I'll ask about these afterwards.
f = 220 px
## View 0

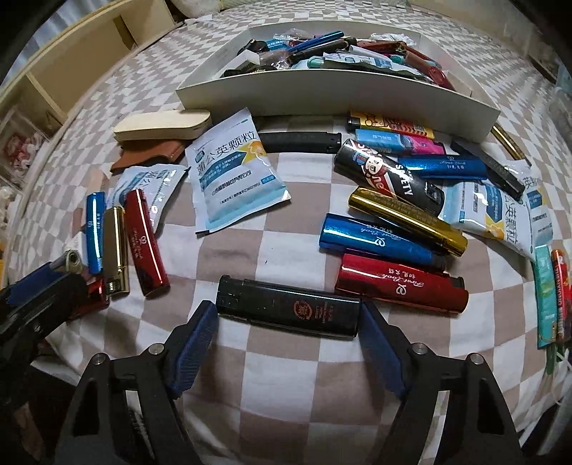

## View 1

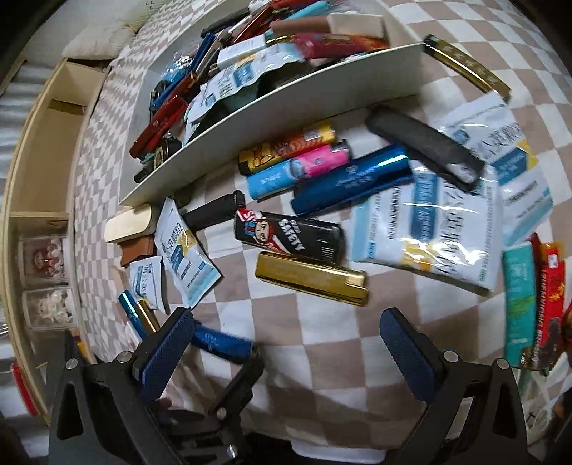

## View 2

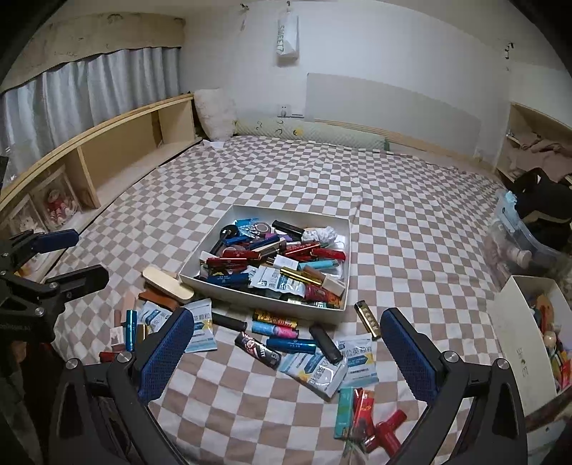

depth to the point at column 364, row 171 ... 863 millimetres
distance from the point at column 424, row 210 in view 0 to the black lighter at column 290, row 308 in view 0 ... 102 millimetres
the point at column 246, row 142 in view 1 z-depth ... 151 millimetres
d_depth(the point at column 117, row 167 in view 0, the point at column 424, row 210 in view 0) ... 56 millimetres
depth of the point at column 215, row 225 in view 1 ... 183 millimetres
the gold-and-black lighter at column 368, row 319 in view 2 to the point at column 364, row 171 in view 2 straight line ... 695 millimetres
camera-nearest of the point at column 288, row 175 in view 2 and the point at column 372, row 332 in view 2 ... the point at column 372, row 332 in view 2
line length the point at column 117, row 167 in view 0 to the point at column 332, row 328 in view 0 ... 255 millimetres
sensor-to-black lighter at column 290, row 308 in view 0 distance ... 108 millimetres
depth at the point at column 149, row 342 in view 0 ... 116 millimetres
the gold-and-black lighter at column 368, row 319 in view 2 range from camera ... 362 millimetres
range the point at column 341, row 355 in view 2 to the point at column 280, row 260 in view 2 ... 215 millimetres
